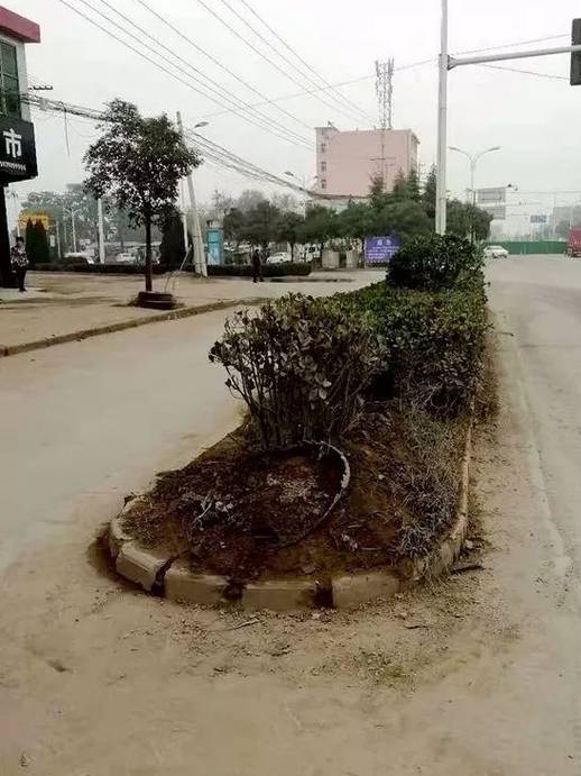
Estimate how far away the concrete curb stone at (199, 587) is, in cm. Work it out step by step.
Edges: (163, 580), (224, 596)
True span ≈ 29.6 cm
Span in pixels = √((224 − 163)² + (596 − 580)²) = 63 px
Focal length ≈ 750 px
Distance from the camera = focal length × true span ÷ span in pixels = 750 × 29.6 ÷ 63 = 352.4 cm
